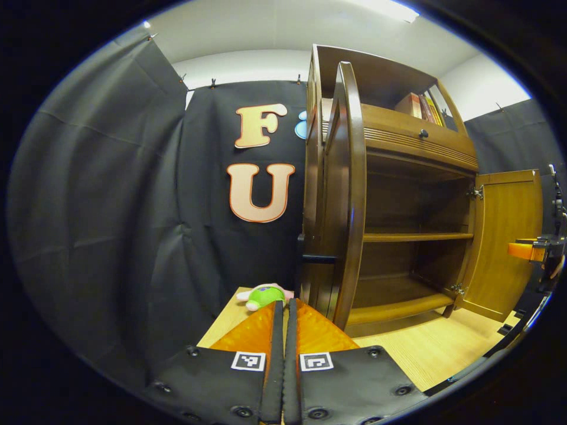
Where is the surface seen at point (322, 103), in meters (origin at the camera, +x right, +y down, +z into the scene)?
(0.097, -0.312, 0.392)

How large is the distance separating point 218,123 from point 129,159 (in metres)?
0.582

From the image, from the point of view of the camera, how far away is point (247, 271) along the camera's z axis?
960mm

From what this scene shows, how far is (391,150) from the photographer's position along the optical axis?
0.376 meters

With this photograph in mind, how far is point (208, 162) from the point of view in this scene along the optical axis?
3.023ft

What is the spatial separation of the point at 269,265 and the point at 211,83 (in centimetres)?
141.2

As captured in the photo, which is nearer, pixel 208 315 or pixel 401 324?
pixel 401 324

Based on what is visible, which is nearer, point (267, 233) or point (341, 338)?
point (341, 338)

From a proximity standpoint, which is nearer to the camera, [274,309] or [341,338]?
[341,338]

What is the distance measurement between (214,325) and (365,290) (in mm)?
588

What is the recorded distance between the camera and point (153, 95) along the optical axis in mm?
557

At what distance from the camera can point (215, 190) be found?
3.054ft

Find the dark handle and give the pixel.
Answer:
(317, 258)

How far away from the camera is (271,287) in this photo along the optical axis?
666 mm

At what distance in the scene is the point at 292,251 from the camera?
0.943 metres

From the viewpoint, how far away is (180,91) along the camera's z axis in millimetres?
784

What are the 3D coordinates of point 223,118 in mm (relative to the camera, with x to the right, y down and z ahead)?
(-344, -608, 921)

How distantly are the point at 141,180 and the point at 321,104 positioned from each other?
2.296 ft
